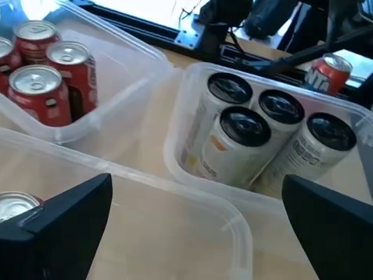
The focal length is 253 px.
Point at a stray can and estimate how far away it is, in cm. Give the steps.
Position in the image: (327, 72)
Edge pixels: (311, 66), (345, 84)
Span in pixels = sqrt((345 - 311)^2 + (84 - 66)^2) = 38 px
True span: about 7.1 cm
Depth = focal length * true span / span in pixels = 253 * 7.1 / 38 = 47.3 cm
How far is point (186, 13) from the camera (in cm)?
73.5
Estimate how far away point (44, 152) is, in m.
0.222
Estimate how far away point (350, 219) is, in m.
0.068
